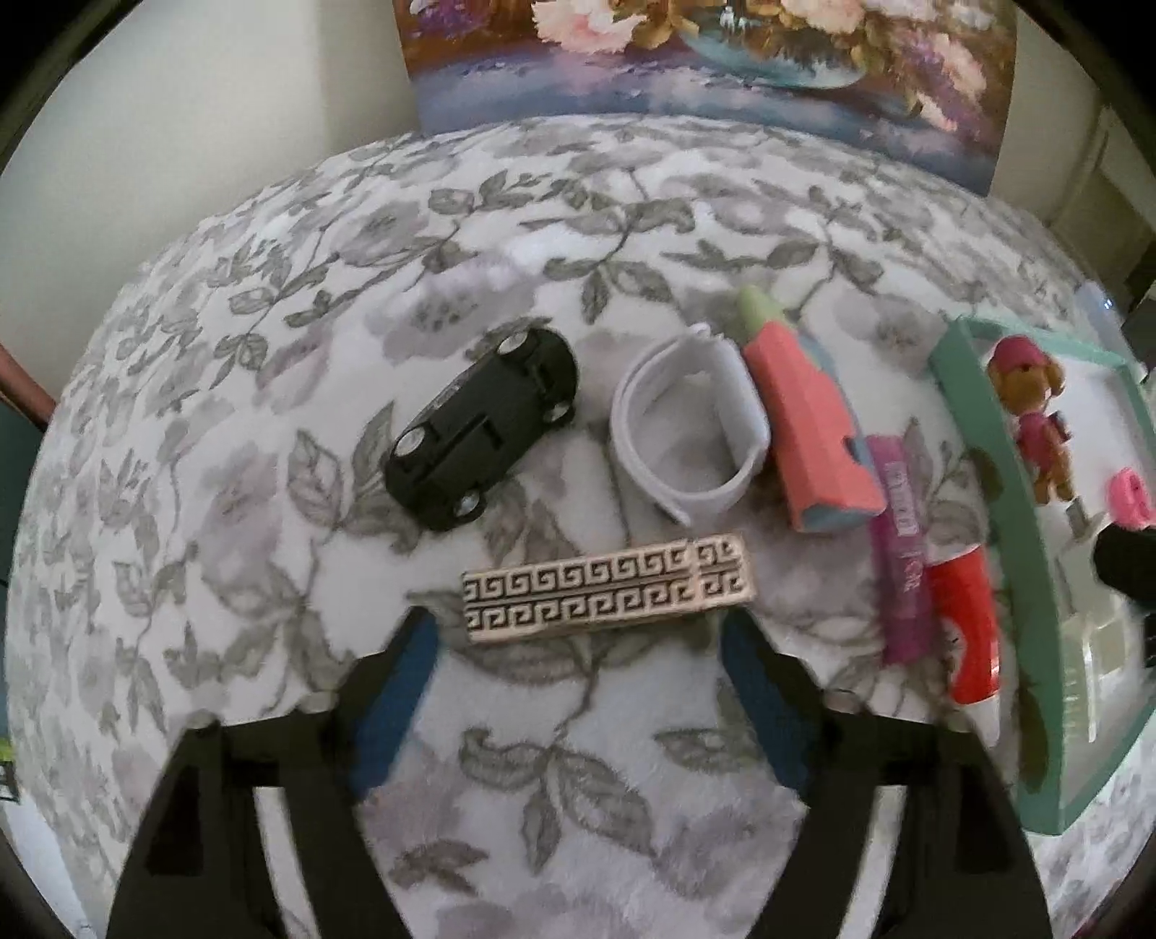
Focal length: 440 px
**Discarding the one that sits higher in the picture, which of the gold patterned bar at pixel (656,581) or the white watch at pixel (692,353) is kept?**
The gold patterned bar.

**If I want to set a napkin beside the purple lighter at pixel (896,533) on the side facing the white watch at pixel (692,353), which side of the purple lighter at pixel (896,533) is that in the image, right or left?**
Left.

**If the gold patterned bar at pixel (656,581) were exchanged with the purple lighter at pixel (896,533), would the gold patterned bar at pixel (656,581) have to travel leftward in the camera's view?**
No.

